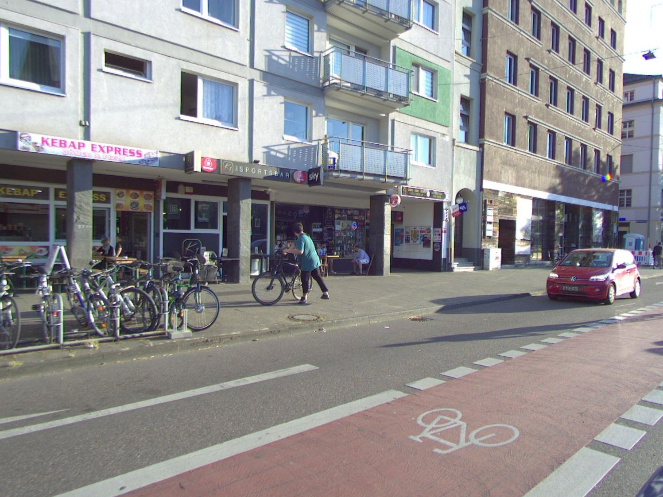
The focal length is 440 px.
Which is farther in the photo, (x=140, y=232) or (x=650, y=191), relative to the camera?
(x=650, y=191)

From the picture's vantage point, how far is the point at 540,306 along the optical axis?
434 inches

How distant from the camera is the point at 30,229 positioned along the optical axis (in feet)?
52.4

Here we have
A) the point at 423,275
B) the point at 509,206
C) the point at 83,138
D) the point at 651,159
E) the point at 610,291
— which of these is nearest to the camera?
the point at 83,138

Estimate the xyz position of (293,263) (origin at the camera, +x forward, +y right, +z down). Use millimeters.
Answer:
(10033, -865, 316)

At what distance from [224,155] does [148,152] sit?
2186mm

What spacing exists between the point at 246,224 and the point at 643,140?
4675 cm

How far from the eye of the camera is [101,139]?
10.5 meters

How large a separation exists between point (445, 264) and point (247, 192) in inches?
377

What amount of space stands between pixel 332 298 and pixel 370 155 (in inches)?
255

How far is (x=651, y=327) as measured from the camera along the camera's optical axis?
318 inches

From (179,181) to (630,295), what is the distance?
14462 millimetres

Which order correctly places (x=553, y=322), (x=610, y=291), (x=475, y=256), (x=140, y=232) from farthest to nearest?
(x=475, y=256)
(x=140, y=232)
(x=610, y=291)
(x=553, y=322)

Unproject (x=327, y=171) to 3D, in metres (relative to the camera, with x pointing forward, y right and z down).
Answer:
(14.76, -0.15, -2.49)

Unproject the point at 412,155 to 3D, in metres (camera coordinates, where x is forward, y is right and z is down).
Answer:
(18.46, 3.38, -3.75)

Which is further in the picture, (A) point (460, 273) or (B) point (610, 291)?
(A) point (460, 273)

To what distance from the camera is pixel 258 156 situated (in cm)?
1332

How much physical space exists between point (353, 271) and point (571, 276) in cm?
781

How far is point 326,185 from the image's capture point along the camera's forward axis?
1541 centimetres

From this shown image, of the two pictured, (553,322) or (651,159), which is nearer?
(553,322)

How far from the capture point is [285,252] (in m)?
10.1

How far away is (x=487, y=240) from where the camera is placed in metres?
22.1

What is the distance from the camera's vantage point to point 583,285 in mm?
12000
